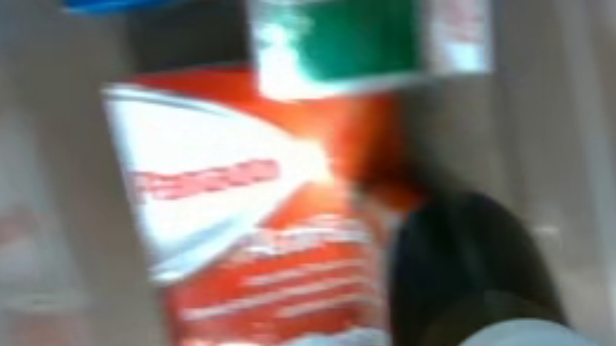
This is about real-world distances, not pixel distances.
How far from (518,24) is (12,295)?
173 mm

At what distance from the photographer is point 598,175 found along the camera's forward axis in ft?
0.764

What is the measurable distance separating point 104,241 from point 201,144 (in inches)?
2.49

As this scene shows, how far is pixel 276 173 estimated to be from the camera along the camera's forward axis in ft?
0.633

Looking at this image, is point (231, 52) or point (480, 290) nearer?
point (480, 290)

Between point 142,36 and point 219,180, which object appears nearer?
point 219,180

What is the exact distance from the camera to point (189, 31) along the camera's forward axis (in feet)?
0.732

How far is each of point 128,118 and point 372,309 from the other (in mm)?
80

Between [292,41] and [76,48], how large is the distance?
0.272 ft

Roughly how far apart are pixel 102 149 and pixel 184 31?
0.043 metres

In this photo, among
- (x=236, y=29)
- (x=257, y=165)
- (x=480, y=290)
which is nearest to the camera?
(x=480, y=290)

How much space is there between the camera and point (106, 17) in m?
0.222

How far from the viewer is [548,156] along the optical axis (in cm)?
23.2

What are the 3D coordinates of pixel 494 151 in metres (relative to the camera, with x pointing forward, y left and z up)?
(0.231, -0.057, 0.006)

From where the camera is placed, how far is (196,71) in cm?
18.8

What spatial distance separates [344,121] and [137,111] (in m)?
0.051

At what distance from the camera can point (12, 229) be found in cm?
23.3

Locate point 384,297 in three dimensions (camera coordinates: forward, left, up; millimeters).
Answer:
(192, -19, -31)

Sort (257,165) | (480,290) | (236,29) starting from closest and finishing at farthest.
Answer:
1. (480,290)
2. (257,165)
3. (236,29)

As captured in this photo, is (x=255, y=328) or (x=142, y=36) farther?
(x=142, y=36)

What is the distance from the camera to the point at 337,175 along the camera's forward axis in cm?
19.5

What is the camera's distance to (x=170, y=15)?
22.2 centimetres

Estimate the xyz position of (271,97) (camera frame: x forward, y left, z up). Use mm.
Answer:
(181, 8, 18)
